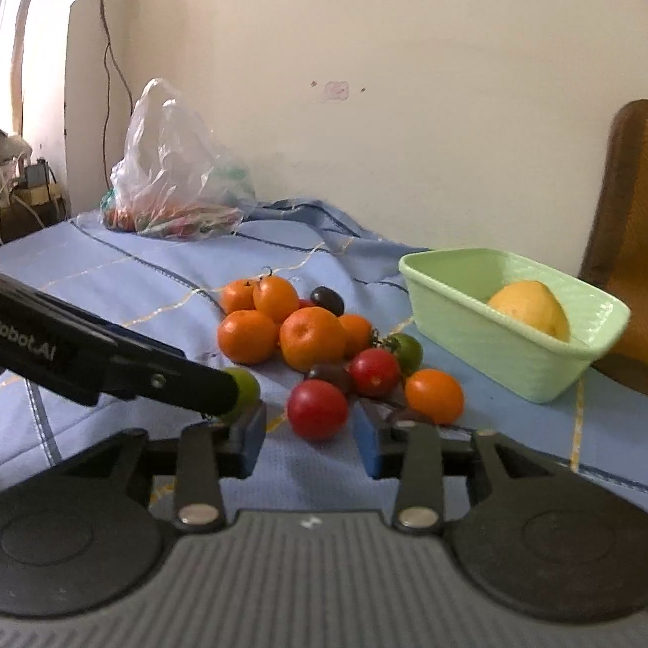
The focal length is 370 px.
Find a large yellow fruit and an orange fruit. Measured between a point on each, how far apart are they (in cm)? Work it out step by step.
Large yellow fruit: at (529, 302), depth ≈ 21.2 cm
Orange fruit: at (312, 334), depth ≈ 21.8 cm
Difference in the image plane ≈ 14.2 cm
Depth difference = 21.8 − 21.2 = 0.6 cm
Distance = √(difference in the image plane² + depth difference²) = √(14.2² + 0.6²) = 14.2 cm
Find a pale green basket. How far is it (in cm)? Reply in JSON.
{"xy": [470, 279], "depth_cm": 34.2}
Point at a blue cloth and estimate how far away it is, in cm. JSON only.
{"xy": [19, 435], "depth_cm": 16.1}
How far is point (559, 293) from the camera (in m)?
0.299
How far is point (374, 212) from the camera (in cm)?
47.5
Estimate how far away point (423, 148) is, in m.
0.398
